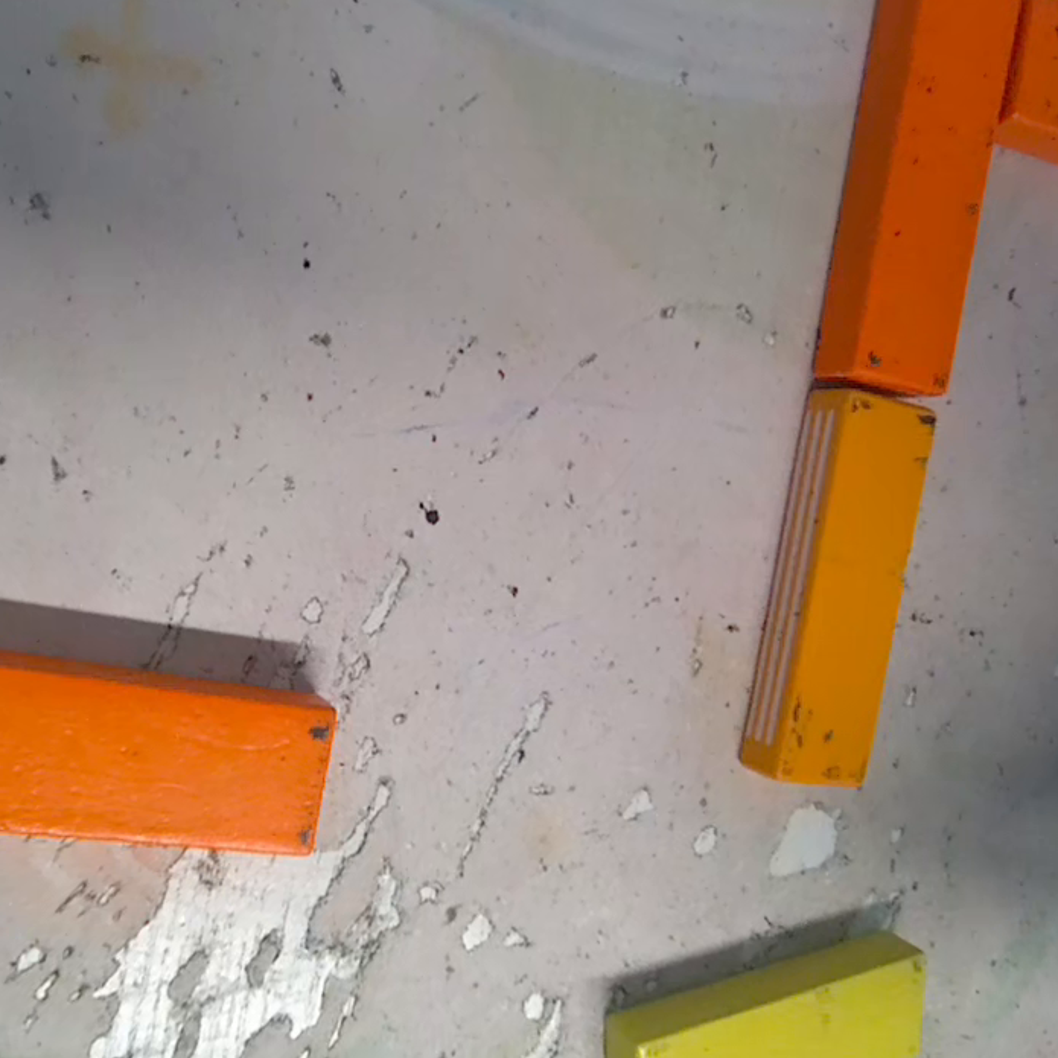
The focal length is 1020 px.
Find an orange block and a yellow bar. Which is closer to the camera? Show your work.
Orange block: pixel (19, 743), depth: about 18.0 cm
Yellow bar: pixel (789, 1029), depth: about 25.5 cm
Depths: 18.0 < 25.5
Answer: orange block
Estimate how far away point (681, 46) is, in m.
0.219
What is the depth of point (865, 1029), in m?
0.265
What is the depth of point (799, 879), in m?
0.267
